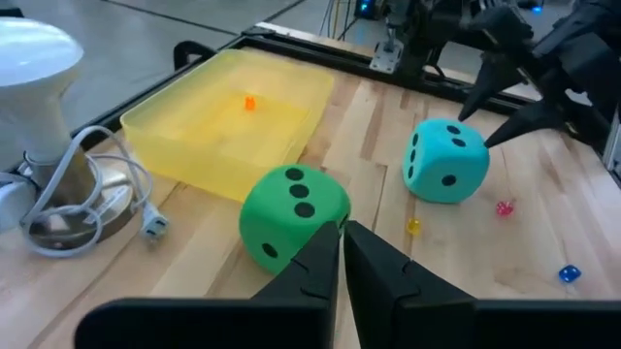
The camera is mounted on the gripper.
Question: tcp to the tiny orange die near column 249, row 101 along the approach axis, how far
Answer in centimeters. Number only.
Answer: 41.0

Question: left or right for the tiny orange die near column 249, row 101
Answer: left

